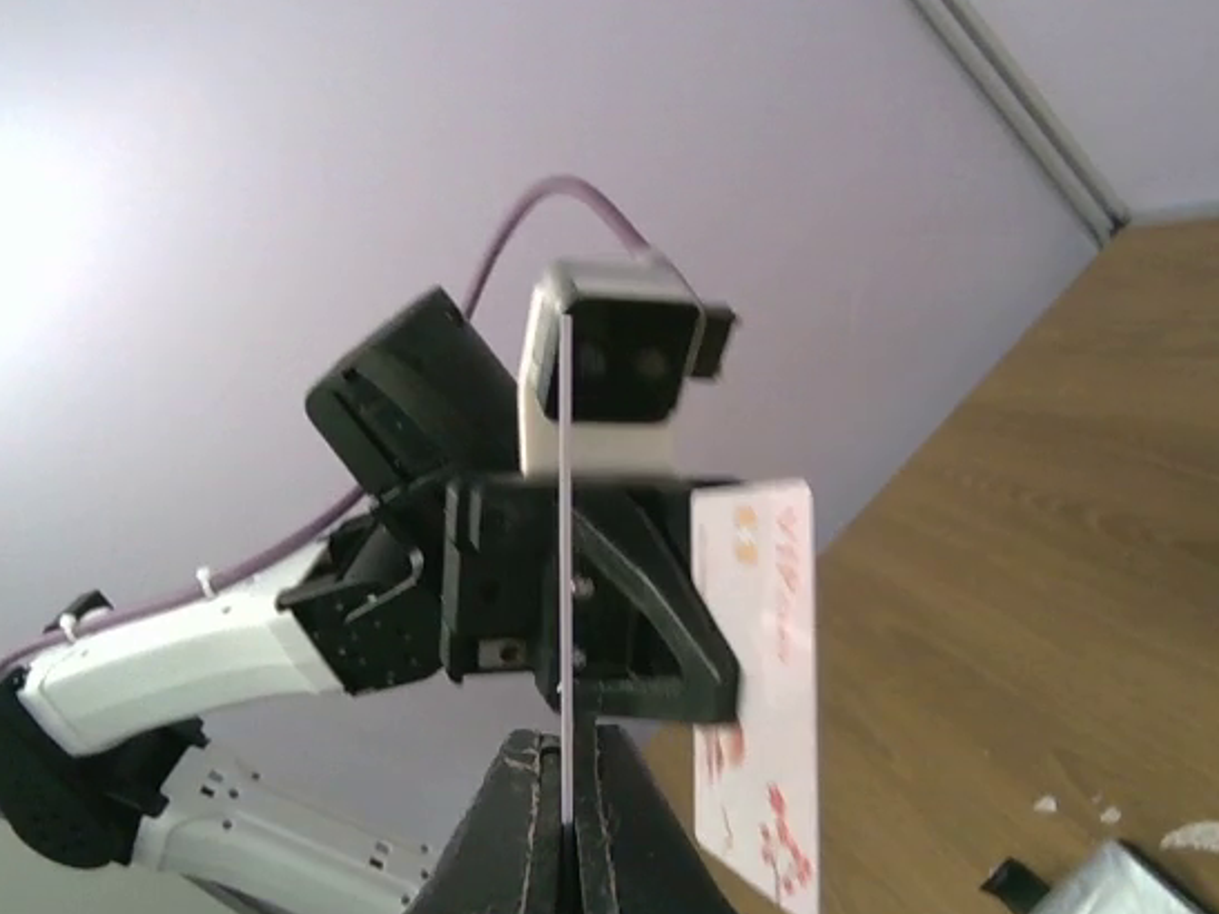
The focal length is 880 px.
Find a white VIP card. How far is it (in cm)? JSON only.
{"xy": [752, 531], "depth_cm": 19.0}
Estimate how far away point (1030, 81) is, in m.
0.769
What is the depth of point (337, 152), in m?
0.723
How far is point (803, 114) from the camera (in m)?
0.770
